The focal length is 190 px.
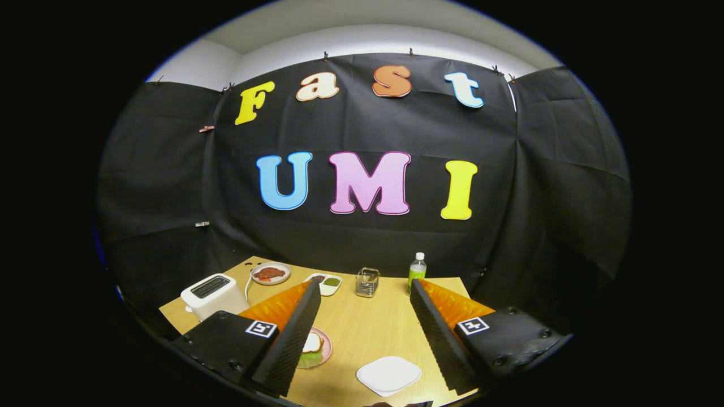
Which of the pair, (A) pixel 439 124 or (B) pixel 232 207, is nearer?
(A) pixel 439 124

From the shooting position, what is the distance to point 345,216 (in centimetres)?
83.8

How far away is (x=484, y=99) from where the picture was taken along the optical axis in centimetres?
62.7

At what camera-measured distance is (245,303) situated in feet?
1.479

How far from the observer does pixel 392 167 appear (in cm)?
76.3

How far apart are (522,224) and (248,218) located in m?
1.466

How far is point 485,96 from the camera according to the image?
24.45 inches

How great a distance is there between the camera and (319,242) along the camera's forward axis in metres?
0.885

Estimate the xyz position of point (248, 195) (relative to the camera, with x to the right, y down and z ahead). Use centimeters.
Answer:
(-67.4, -10.2, 89.2)

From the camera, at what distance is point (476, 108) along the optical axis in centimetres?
65.1

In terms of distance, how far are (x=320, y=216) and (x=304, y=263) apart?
32.8 cm

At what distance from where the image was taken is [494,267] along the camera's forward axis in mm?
797

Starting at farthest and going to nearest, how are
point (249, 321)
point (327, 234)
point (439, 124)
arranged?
point (327, 234) → point (439, 124) → point (249, 321)

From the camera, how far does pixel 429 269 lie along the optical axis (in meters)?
0.853

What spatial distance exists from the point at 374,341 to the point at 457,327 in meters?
0.500

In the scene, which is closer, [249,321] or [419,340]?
[249,321]

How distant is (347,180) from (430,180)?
1.179ft

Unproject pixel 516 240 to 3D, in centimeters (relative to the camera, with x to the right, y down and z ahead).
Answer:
(73.4, 16.6, 68.3)

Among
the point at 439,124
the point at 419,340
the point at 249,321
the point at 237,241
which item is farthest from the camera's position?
the point at 237,241

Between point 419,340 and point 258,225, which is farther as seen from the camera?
point 258,225

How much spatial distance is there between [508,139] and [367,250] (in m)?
0.966

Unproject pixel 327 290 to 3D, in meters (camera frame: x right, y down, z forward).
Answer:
(-0.158, 0.362, 0.666)

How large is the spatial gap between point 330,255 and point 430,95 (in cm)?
102.6
